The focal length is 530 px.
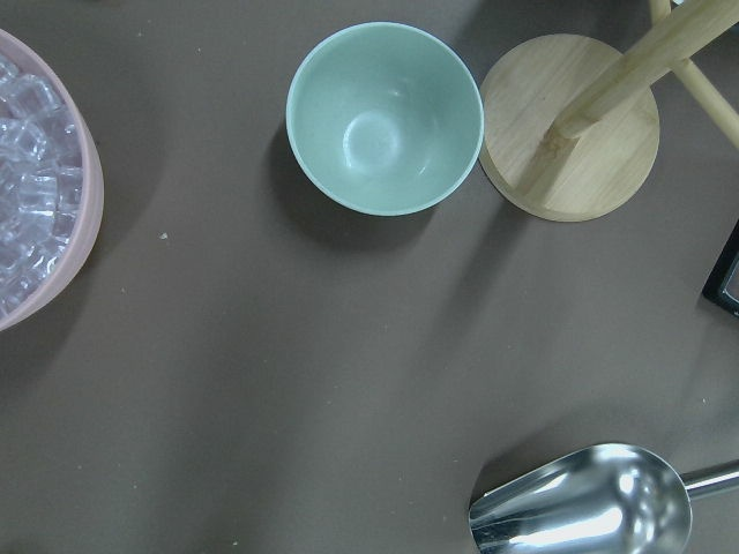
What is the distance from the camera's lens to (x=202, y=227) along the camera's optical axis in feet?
1.305

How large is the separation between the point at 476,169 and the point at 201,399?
0.891 ft

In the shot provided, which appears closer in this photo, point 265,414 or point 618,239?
point 265,414

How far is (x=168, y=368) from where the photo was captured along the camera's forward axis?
0.387 m

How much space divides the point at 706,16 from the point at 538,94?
0.170 m

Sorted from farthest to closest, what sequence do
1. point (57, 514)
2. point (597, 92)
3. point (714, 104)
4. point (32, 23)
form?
point (32, 23)
point (57, 514)
point (597, 92)
point (714, 104)

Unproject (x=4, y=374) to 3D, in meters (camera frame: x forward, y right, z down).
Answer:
(0.378, -0.261, 0.071)

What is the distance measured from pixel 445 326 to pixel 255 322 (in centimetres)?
14.2

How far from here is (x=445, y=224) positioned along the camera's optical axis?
41.3 centimetres

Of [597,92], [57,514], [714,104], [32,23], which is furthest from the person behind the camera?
[32,23]

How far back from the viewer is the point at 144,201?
15.59 inches

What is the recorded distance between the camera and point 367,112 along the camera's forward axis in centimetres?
40.5

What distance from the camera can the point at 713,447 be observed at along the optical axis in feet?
1.364

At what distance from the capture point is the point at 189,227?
397 millimetres

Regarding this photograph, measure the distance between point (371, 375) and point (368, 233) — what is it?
0.352 ft

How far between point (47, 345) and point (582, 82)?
449mm

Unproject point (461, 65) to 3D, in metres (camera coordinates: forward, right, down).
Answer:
(0.365, 0.062, -0.144)

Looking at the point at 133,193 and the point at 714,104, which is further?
the point at 133,193

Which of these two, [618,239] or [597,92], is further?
[618,239]

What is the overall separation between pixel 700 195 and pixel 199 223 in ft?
1.304

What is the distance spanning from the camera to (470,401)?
0.404 metres

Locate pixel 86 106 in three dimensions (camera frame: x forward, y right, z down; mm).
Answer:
(398, -213, -126)

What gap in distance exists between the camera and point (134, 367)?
0.385m
